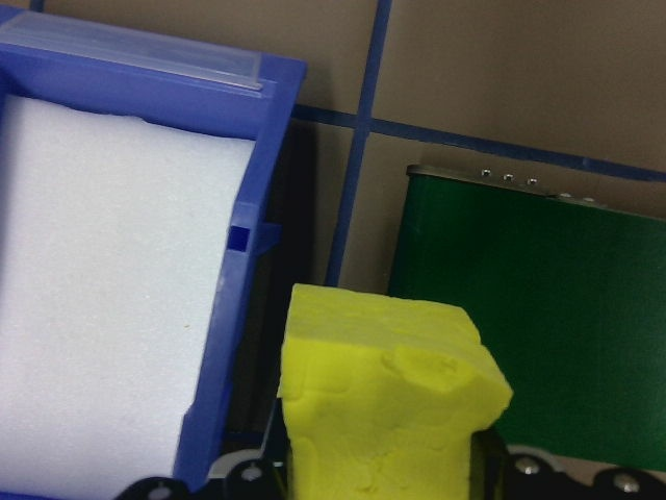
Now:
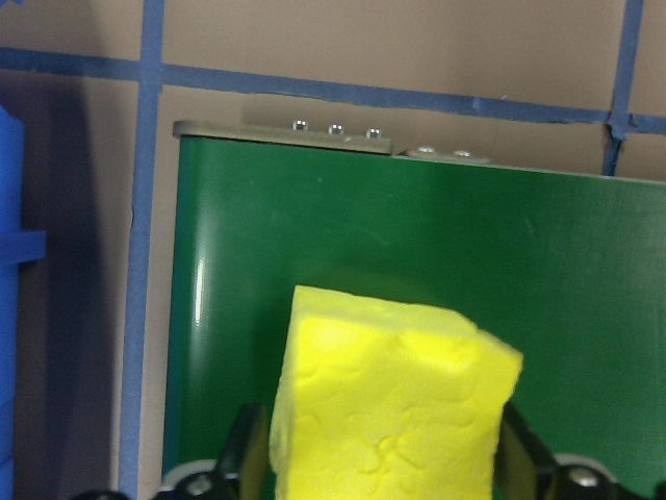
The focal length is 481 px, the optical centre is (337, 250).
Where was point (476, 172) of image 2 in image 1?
[599, 213]
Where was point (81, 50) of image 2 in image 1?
[318, 104]
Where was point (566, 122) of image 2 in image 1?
[649, 180]
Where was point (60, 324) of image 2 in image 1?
[280, 290]
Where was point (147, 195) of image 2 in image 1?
[350, 206]
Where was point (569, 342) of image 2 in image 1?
[650, 329]
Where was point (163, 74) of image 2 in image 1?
[371, 125]
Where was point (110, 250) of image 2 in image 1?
[320, 242]
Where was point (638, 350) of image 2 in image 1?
out of view
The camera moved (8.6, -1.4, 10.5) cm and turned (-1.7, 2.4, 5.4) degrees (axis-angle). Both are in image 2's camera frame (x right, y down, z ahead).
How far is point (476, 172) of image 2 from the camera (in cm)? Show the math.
Same point in image 1: (599, 213)
Lens distortion: small
Corrected for the turn = (599, 213) rotated by (1.7, -2.4, -5.4) degrees = (569, 176)
Shift in x = 569 - 476 = 93 px
Pixels from centre = 569 - 337 = 232 px
Depth = (focal length * move right - pixels from centre * move ahead) / shift = (481 * 8.6 - 232 * 10.5) / 93 = (4136.6 - 2436) / 93 = 1700.6 / 93 = 18.3 cm
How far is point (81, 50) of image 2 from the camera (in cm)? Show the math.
Same point in image 1: (318, 104)
Lens distortion: small
Corrected for the turn = (318, 104) rotated by (1.7, -2.4, -5.4) degrees = (283, 91)
Shift in x = 283 - 81 = 202 px
Pixels from centre = 283 - 337 = -54 px
Depth = (focal length * move right - pixels from centre * move ahead) / shift = (481 * 8.6 - (-54) * 10.5) / 202 = (4136.6 - (-567)) / 202 = 4703.6 / 202 = 23.3 cm
